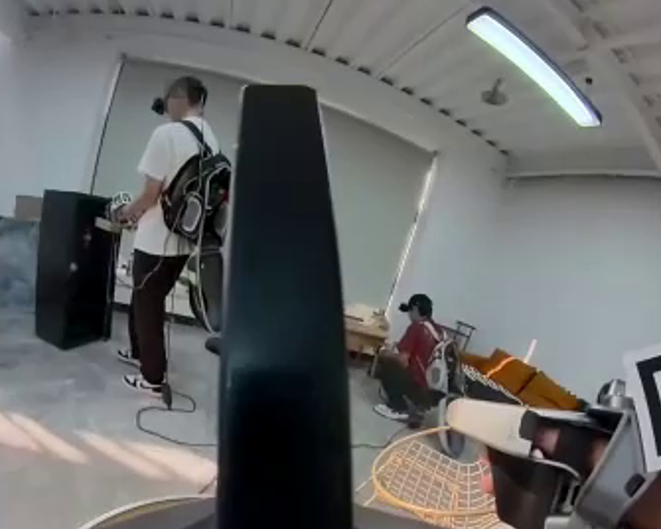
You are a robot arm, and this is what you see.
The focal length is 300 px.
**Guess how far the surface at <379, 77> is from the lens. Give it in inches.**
121 in

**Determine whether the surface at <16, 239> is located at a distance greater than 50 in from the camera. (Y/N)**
Y

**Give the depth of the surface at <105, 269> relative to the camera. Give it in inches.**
71 in

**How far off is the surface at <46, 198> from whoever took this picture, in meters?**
1.46 m

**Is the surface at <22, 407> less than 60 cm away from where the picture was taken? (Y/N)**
N

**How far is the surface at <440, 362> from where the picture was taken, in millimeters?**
2065 mm

